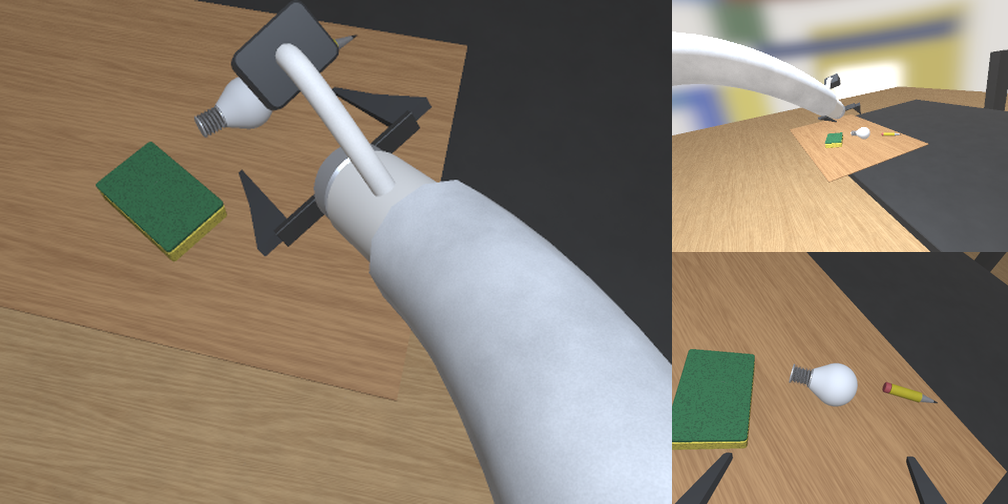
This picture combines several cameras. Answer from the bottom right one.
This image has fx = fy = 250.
Q1. Which one's closer to my fingers, the sponge or the marker?
A1. sponge

Q2. Fingertips to the bulb: how far (millimeters)? A rough figure will do. Leave out the unit.
A2. 161

